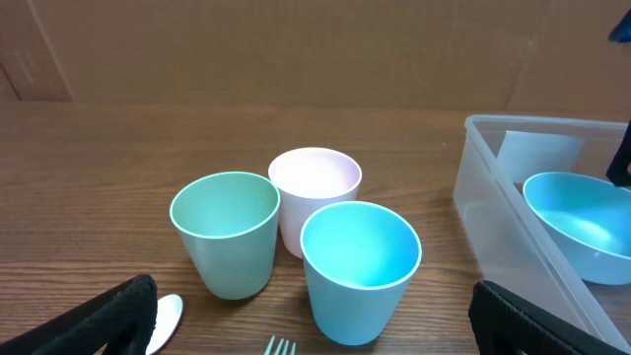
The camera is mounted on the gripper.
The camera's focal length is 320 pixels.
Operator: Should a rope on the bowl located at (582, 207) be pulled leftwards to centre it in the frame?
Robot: yes
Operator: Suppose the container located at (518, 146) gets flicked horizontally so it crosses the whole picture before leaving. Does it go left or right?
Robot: left
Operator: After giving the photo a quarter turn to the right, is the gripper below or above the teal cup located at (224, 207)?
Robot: below
